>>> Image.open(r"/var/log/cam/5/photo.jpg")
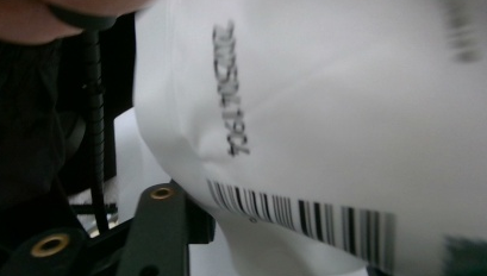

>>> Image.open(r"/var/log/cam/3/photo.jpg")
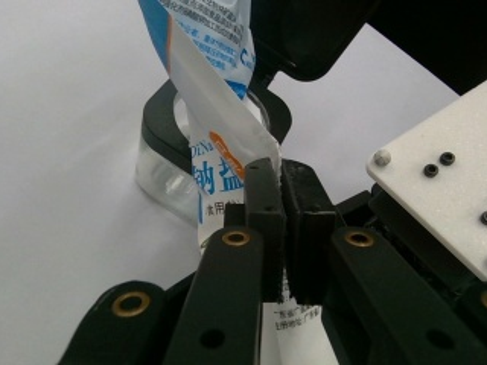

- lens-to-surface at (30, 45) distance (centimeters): 25.7
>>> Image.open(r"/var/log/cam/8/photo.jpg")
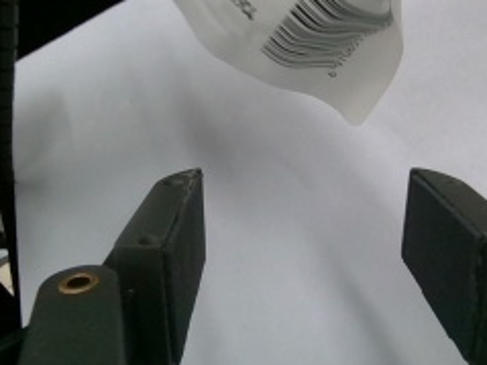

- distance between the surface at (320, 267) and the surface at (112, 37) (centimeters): 27.6
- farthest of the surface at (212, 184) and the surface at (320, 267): surface at (212, 184)
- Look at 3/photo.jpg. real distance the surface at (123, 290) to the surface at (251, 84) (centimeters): 16.8
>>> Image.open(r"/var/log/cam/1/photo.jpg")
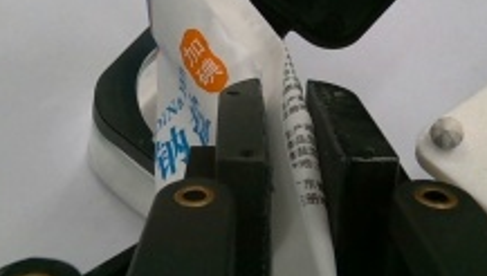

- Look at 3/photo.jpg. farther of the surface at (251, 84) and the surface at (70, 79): surface at (70, 79)
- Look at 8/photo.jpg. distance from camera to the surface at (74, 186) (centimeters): 25.9
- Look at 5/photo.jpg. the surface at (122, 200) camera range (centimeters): 25.4
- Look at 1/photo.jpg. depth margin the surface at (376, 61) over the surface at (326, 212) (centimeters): 25.2
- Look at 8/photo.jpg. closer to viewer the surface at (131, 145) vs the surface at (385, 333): surface at (385, 333)
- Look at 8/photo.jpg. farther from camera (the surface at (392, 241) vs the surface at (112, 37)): surface at (112, 37)
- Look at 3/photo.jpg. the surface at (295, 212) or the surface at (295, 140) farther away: surface at (295, 140)
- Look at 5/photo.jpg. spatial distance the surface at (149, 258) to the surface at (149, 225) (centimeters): 1.4
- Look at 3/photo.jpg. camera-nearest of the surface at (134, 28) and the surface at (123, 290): surface at (123, 290)
